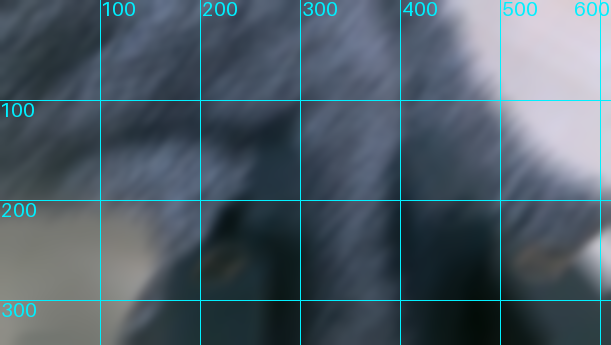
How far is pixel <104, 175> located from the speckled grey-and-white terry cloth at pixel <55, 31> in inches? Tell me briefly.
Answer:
Roughly 0.9 in.
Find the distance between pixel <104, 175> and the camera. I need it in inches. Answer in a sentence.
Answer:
The depth is 3.5 in.
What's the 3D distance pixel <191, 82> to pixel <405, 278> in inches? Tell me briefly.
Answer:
Close to 1.6 in.
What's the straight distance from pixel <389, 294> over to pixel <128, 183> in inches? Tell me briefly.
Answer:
Somewhere around 1.6 in.
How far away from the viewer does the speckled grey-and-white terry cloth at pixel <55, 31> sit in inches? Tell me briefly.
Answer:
Looks like 3.1 in.
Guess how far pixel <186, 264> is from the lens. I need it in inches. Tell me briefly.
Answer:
About 2.6 in from the camera.
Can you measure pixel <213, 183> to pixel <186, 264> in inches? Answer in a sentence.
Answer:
My estimate is 0.9 in.
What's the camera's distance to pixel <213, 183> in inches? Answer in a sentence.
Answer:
The depth is 3.4 in.
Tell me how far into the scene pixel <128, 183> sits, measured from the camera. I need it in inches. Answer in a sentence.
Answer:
It's about 3.5 in away.
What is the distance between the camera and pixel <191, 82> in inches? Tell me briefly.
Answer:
Roughly 3.4 in from the viewpoint.
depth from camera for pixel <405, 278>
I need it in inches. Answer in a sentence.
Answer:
That's 3.2 in.
